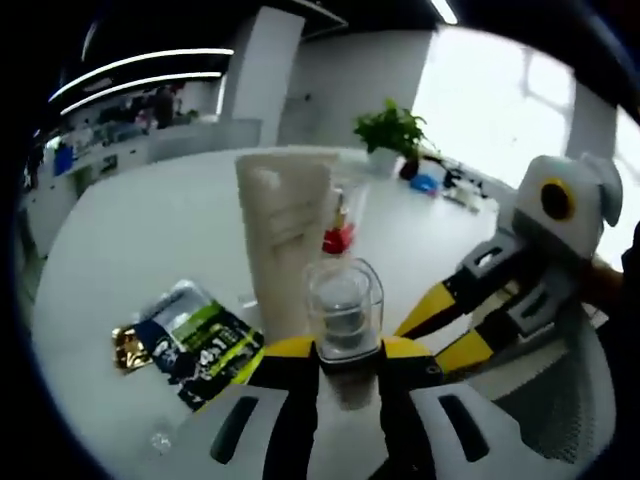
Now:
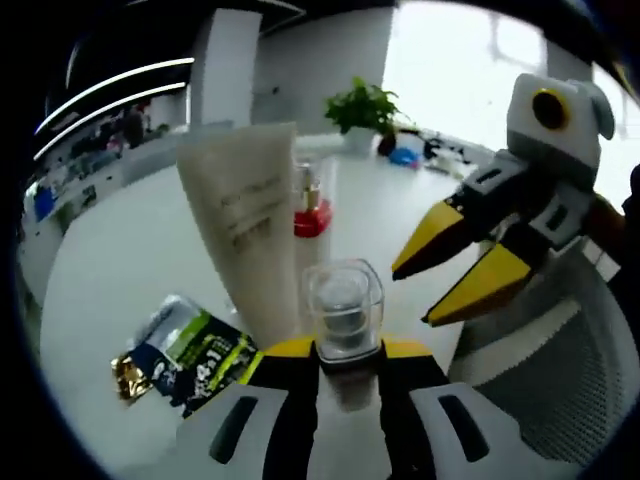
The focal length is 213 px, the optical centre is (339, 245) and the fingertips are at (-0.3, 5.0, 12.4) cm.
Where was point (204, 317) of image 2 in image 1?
[214, 307]
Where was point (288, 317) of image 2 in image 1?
[301, 318]
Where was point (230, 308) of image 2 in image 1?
[243, 303]
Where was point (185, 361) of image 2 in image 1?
[190, 344]
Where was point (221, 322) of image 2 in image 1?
[231, 314]
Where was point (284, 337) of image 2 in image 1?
[289, 336]
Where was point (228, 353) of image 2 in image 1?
[234, 344]
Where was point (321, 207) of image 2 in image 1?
[347, 228]
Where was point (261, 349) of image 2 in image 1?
[264, 347]
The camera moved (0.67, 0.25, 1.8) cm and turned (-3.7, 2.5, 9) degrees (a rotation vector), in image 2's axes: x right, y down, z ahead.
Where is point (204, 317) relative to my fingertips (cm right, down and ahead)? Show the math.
Same point in image 1: (214, 307)
Lens distortion: too large to triangulate
Depth by eye ≈ 19.2 cm
Right of the camera ≈ -15.1 cm
Down from the camera ≈ 8.0 cm
Offset = (right, down, depth) - fingertips = (-15.1, 8.0, 19.2) - (-0.3, 5.0, 12.4) = (-14.8, 3.0, 6.8) cm
If I closed now, would that point be between the fingertips? no
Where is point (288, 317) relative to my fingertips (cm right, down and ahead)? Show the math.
Same point in image 1: (301, 318)
Lens distortion: too large to triangulate
Depth by eye ≈ 13.1 cm
Right of the camera ≈ -3.4 cm
Down from the camera ≈ 4.7 cm
Offset = (right, down, depth) - fingertips = (-3.4, 4.7, 13.1) - (-0.3, 5.0, 12.4) = (-3.1, -0.3, 0.7) cm
If I closed now, would that point be between the fingertips? maybe
